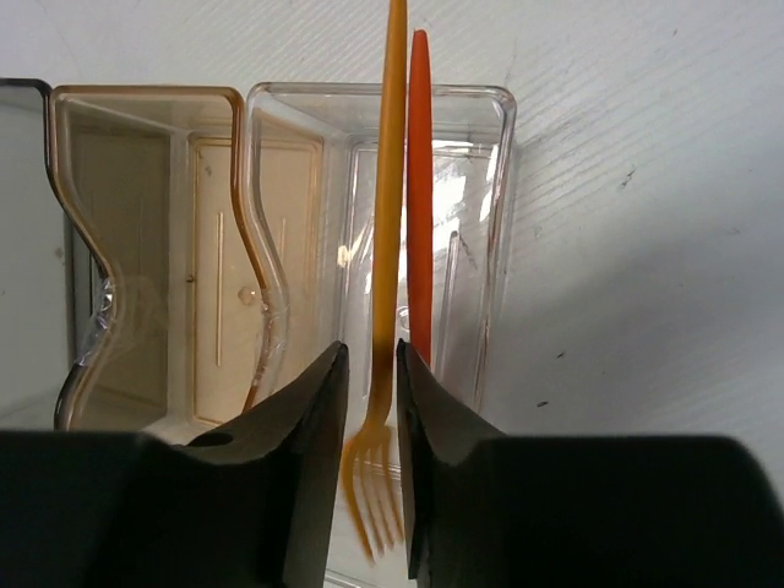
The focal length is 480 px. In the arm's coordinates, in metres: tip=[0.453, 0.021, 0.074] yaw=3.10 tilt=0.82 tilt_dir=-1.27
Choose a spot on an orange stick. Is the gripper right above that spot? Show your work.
Orange stick: pixel (420, 103)
Spot straight below the gripper: (424, 324)
Gap right in the picture ≈ 0.016 m
Gap up in the picture ≈ 0.073 m
Picture right, in the arm's axes = (cos(yaw), sin(yaw)) = (cos(3.10), sin(3.10)) = (-0.999, 0.042)
Picture up, in the arm's axes = (-sin(yaw), cos(yaw)) = (-0.042, -0.999)
Move = gap right × picture right + gap up × picture up = 0.016 × (-0.999, 0.042) + 0.073 × (-0.042, -0.999) = (-0.019, -0.072) m
Target = tip + move = (0.453, 0.021) + (-0.019, -0.072) = (0.434, -0.051) m
Distance to move = √((-0.019)² + (-0.072)²) = 0.074 m
Lined up (within 0.02 m)? 0.074 ≥ 0.02, so no
